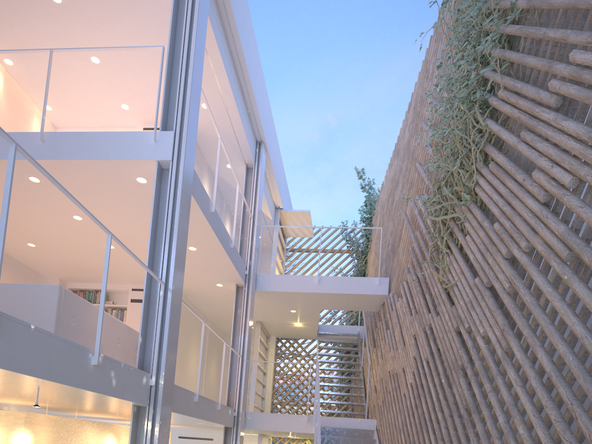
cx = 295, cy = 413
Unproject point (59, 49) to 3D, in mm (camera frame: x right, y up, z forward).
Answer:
(-1318, 2030, 2654)

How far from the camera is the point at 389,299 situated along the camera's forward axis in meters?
4.17

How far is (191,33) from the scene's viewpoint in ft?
8.67

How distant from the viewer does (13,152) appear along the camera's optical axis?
1.37 m

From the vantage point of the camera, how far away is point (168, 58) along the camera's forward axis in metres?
2.63

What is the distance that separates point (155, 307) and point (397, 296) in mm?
2086

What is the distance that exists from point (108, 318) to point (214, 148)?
2.52m

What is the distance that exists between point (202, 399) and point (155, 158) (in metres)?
1.50

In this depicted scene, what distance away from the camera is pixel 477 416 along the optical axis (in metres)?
1.95

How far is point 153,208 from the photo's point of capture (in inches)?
100

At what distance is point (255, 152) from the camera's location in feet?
14.7

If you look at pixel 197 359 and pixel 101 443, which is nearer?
pixel 101 443

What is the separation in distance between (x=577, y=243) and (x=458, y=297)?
3.19 feet

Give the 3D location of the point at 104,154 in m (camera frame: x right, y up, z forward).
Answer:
(-1.04, 1.41, 2.60)

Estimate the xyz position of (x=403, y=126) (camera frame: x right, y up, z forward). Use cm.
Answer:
(98, 261, 434)

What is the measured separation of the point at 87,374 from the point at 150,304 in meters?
0.83

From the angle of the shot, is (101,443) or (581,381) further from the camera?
(101,443)

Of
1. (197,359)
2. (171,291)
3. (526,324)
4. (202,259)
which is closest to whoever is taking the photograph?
(526,324)

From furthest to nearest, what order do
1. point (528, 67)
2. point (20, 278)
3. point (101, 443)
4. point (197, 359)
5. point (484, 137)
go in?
1. point (197, 359)
2. point (20, 278)
3. point (101, 443)
4. point (484, 137)
5. point (528, 67)

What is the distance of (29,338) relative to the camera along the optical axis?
60.0 inches

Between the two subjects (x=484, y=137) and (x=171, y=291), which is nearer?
(x=484, y=137)

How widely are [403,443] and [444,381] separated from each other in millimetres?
878

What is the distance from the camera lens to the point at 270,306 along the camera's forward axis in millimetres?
5024
